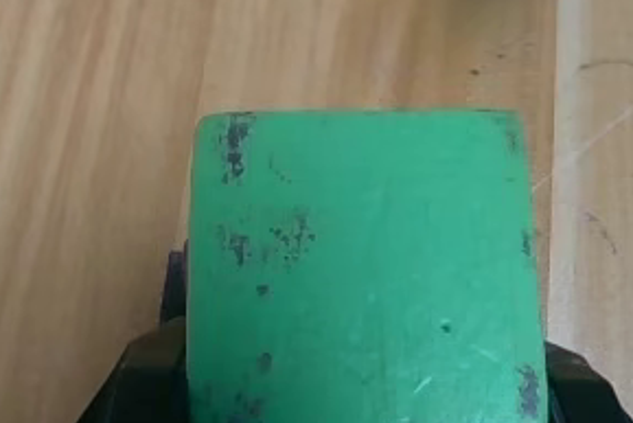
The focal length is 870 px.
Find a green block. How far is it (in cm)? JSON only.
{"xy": [366, 336], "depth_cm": 9.3}
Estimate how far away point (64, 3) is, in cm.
20.2
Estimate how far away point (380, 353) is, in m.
0.093
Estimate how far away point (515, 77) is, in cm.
19.7
